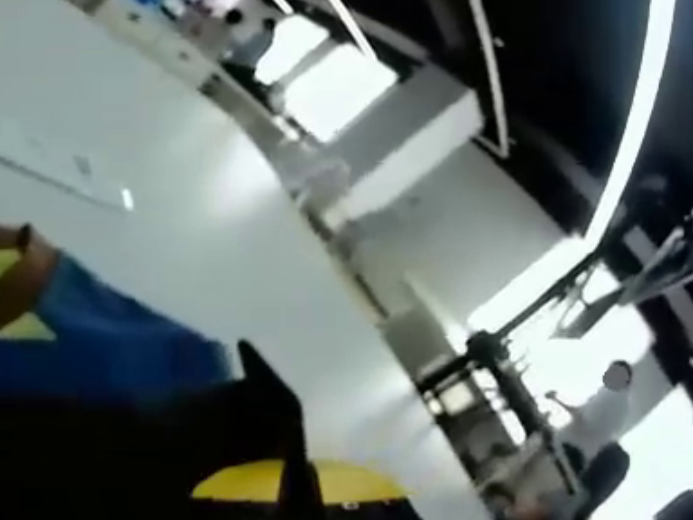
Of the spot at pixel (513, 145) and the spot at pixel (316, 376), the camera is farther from the spot at pixel (513, 145).
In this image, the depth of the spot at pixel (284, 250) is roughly 0.46 m.
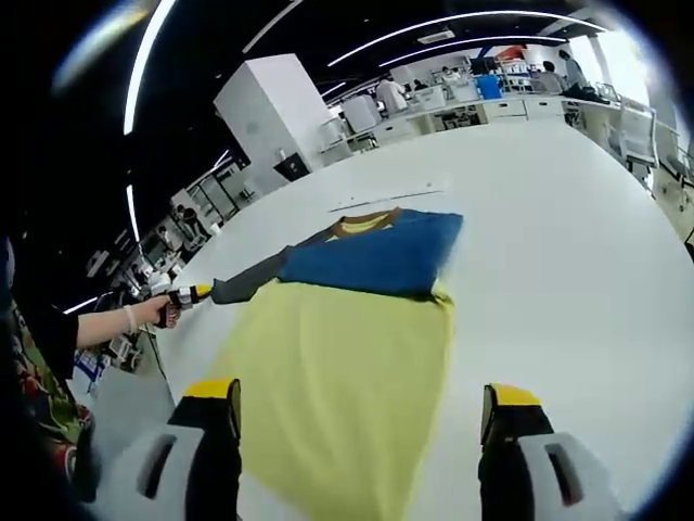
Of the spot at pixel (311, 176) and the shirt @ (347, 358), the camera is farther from the spot at pixel (311, 176).
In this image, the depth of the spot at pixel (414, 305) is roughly 0.23 m.
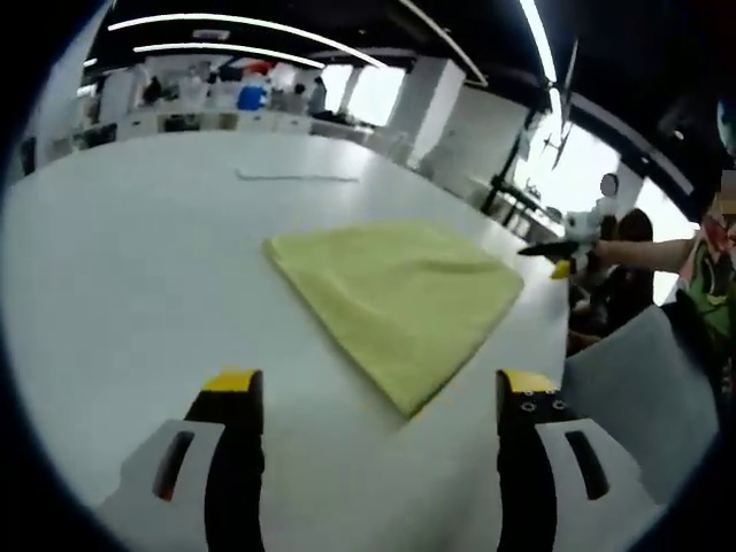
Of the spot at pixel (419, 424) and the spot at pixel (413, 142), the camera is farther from the spot at pixel (413, 142).
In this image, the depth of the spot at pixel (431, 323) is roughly 0.23 m.
